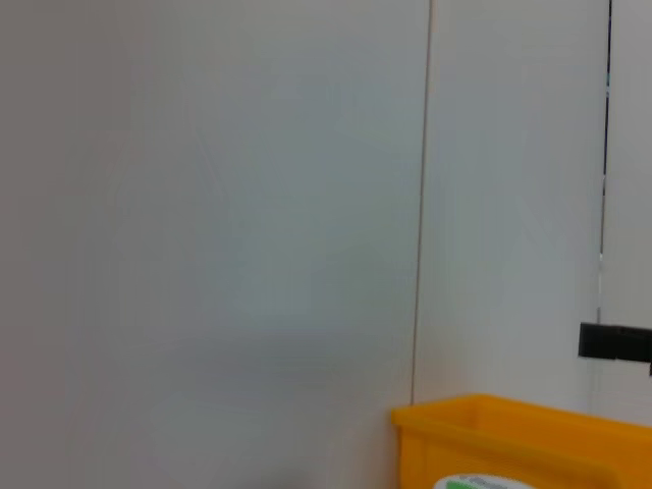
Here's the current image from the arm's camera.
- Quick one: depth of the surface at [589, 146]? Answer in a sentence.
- Its depth is about 81 cm.
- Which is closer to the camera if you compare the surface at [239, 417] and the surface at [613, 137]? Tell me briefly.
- Closer: the surface at [239, 417]
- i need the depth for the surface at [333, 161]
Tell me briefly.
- Around 48 cm.
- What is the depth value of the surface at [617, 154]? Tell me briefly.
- Maybe 83 cm.
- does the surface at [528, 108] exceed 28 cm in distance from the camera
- Yes.
